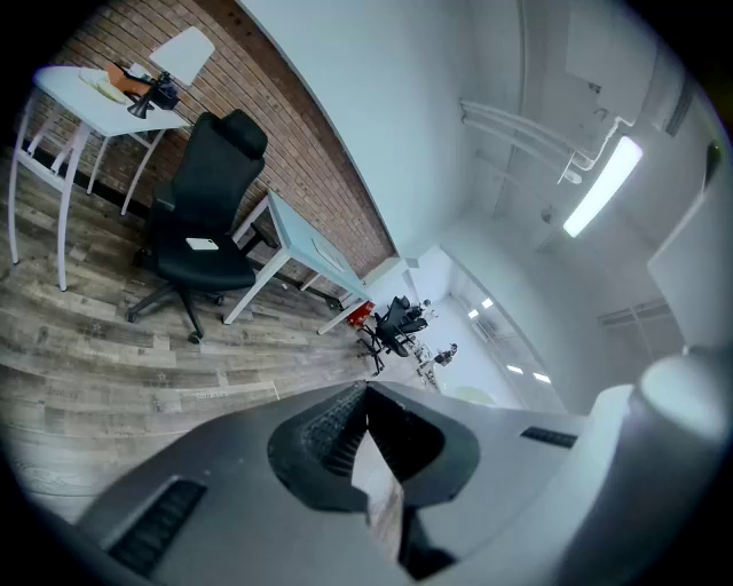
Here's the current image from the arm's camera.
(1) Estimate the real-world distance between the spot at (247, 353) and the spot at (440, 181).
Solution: 275.9 cm
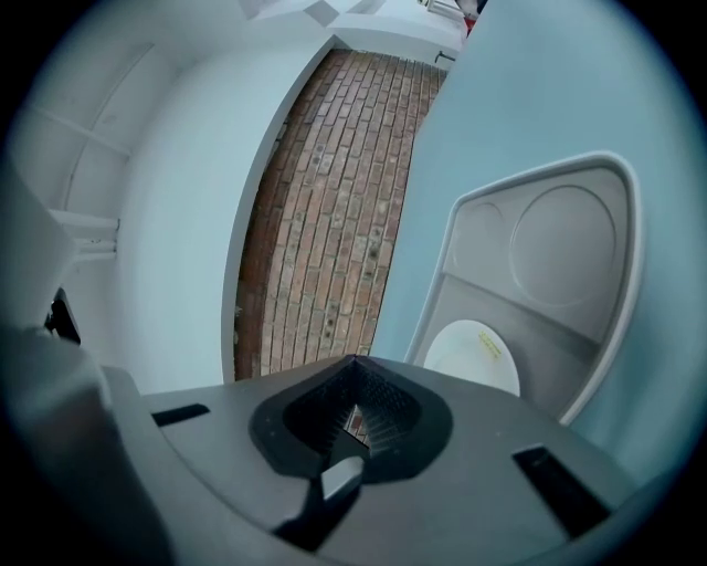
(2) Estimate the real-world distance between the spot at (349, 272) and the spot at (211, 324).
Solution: 69.9 cm
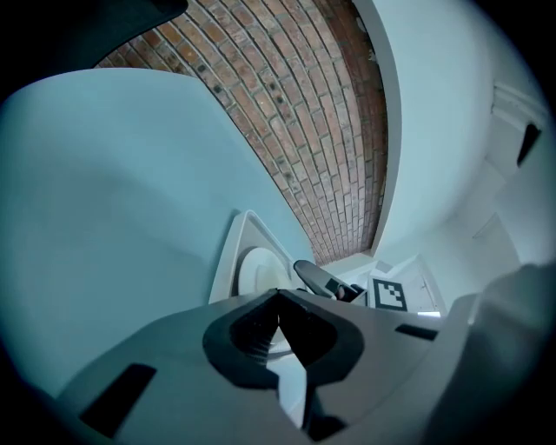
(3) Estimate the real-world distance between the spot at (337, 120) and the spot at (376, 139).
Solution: 27.8 cm
